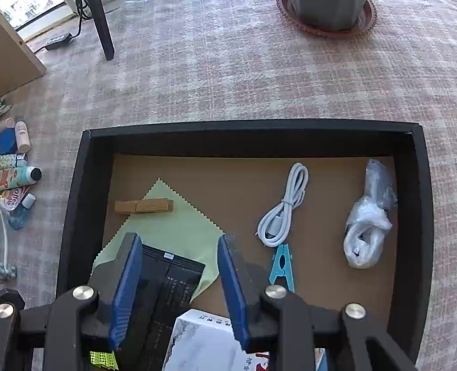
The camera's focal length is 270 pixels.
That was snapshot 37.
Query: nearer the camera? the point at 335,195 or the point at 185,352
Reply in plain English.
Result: In this photo, of the point at 335,195 and the point at 185,352, the one closer to the camera is the point at 185,352.
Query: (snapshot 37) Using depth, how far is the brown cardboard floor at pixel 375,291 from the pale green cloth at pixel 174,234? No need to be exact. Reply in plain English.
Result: The actual distance between the brown cardboard floor at pixel 375,291 and the pale green cloth at pixel 174,234 is close to 20 centimetres.
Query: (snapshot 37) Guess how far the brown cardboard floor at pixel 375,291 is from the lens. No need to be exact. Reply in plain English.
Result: From the lens, the brown cardboard floor at pixel 375,291 is about 21 centimetres away.
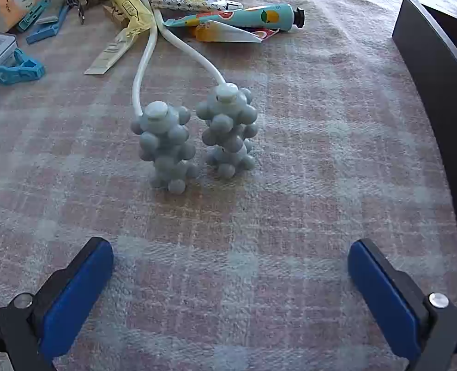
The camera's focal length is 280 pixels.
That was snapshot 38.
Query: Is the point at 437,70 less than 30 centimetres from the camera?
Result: Yes.
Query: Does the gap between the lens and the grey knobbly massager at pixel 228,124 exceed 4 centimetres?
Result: Yes.
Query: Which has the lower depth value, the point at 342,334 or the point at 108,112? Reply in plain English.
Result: Checking the point at 342,334 against the point at 108,112, the one with less depth is the point at 342,334.
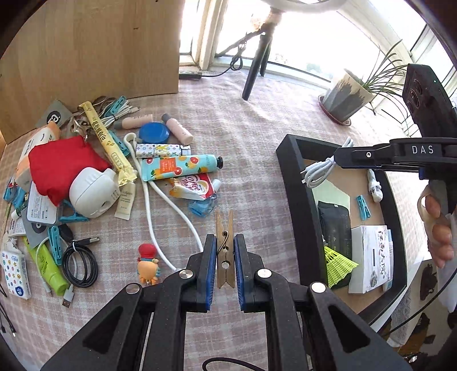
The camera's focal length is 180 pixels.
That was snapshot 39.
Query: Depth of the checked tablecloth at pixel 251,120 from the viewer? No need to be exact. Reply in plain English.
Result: The camera depth at the checked tablecloth at pixel 251,120 is 32 centimetres.
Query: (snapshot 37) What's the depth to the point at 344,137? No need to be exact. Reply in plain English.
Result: The point at 344,137 sits 22 centimetres from the camera.
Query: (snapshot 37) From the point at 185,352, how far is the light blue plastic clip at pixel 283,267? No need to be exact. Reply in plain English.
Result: Going straight from the point at 185,352 to the light blue plastic clip at pixel 283,267 covers 10 centimetres.
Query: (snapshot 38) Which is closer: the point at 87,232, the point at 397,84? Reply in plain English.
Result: Out of the point at 87,232 and the point at 397,84, closest to the camera is the point at 87,232.
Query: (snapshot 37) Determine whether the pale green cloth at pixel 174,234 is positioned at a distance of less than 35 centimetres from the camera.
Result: Yes.
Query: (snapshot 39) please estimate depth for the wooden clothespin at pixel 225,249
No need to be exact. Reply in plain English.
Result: The estimated depth of the wooden clothespin at pixel 225,249 from the camera is 12 centimetres.
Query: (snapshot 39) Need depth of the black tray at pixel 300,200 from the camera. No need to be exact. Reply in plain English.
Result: The camera depth at the black tray at pixel 300,200 is 23 centimetres.
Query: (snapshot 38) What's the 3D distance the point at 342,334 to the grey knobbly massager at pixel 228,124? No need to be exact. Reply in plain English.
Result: The 3D distance between the point at 342,334 and the grey knobbly massager at pixel 228,124 comes to 9 centimetres.
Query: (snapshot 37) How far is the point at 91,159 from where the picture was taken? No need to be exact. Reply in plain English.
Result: The distance from the camera to the point at 91,159 is 25 centimetres.
